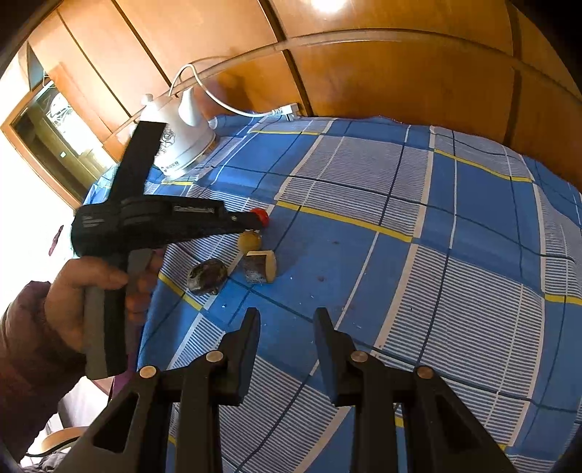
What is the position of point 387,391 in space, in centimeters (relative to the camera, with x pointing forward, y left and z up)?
(5.7, -3.2, -4.4)

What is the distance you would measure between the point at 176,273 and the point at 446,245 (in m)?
0.305

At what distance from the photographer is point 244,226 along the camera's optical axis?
22.0 cm

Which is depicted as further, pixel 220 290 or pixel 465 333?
pixel 220 290

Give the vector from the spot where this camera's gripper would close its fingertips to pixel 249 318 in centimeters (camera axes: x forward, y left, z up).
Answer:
(-2.8, 1.8, 0.6)

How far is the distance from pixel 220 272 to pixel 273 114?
326 millimetres

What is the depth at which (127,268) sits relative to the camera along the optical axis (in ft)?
0.458

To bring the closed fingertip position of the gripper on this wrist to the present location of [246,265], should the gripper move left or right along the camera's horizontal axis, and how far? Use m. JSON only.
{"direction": "left", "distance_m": 0.038}

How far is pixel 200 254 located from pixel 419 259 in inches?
9.83

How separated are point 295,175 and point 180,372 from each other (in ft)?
0.885

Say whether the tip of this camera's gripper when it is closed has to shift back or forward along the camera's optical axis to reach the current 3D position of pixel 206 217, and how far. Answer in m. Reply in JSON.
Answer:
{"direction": "forward", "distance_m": 0.021}

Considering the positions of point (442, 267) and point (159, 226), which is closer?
point (159, 226)

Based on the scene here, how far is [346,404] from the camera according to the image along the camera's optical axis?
64 mm

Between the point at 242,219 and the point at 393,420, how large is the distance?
0.202m

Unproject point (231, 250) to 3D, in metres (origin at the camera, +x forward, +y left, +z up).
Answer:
(0.259, 0.065, 0.004)

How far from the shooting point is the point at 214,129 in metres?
0.487

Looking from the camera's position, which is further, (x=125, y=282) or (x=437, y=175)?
(x=437, y=175)

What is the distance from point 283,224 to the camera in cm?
25.3

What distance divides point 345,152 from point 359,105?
0.136 metres

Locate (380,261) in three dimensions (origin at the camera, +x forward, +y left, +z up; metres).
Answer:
(0.194, -0.087, -0.007)

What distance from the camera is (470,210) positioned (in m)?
0.179

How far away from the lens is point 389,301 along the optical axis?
0.571ft

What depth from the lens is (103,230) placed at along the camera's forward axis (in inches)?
4.14

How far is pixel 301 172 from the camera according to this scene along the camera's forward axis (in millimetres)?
286

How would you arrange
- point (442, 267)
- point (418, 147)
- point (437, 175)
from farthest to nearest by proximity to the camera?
point (418, 147) > point (437, 175) > point (442, 267)

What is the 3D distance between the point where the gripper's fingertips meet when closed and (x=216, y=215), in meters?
0.087

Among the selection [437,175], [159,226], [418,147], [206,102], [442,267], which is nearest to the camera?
[159,226]
